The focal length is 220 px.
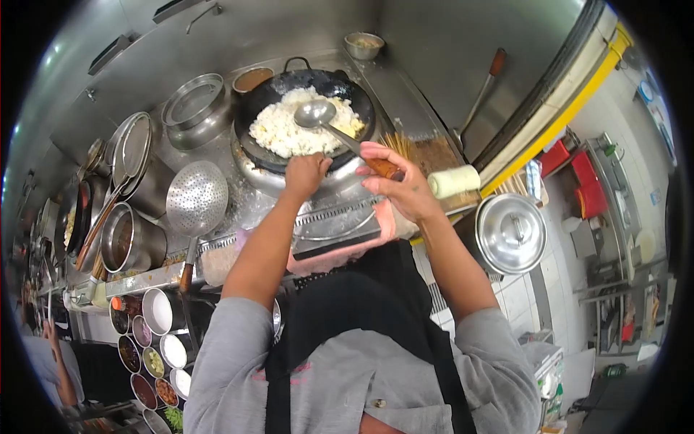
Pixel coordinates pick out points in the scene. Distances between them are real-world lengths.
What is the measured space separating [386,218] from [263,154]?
1.309 ft

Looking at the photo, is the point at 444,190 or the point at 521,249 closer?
the point at 444,190

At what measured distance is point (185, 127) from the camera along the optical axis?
0.694m

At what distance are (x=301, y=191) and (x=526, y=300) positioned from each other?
1893 millimetres

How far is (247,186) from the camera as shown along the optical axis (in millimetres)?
710

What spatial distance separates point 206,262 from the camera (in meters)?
0.567

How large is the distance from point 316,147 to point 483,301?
0.587 meters

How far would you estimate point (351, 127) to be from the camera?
633 mm

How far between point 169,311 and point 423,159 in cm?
94.8

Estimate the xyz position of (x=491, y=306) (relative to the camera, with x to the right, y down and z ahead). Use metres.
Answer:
(0.274, 0.155, 0.321)

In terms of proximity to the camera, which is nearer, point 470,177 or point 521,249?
point 470,177

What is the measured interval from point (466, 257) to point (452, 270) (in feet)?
0.107

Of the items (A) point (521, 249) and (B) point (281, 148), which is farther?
(A) point (521, 249)

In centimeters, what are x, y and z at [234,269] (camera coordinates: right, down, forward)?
(-17.9, 7.8, 33.3)

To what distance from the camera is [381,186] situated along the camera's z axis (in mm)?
311

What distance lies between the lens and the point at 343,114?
0.660 metres

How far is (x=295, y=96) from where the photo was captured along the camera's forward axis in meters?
0.670

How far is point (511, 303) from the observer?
1.259 meters

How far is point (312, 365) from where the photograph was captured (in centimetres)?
20.3

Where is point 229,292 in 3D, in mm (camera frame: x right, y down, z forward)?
(-185, 114, 314)

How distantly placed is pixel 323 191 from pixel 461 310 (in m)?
0.499
